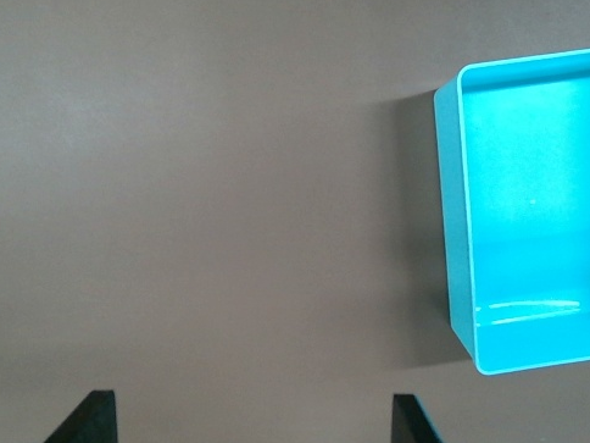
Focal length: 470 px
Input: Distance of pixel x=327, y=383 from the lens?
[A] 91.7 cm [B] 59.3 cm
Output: [B]
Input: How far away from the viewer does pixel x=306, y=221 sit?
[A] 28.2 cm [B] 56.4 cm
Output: [B]
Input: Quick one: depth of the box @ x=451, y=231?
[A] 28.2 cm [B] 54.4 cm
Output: [B]
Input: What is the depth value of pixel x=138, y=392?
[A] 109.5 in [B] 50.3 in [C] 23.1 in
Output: [C]
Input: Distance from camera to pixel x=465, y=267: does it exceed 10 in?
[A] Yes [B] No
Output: [A]
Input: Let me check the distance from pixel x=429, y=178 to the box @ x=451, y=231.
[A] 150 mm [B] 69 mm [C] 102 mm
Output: [B]
